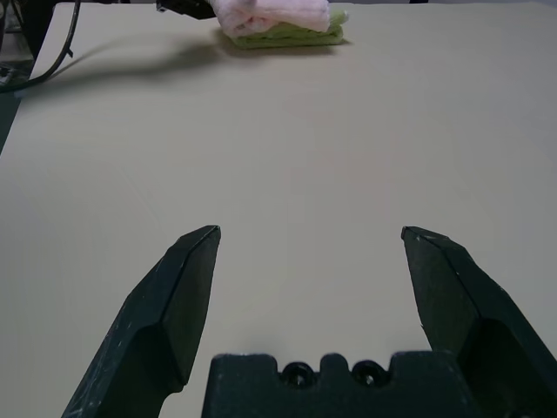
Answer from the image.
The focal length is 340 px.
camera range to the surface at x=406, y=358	6.3 centimeters
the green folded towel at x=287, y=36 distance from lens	49.4 centimeters
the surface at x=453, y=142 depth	32.4 centimeters
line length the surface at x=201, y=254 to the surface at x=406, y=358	6.6 centimeters
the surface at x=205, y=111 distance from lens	33.0 centimeters
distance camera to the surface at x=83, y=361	15.0 centimeters
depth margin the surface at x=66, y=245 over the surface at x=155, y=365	11.6 centimeters
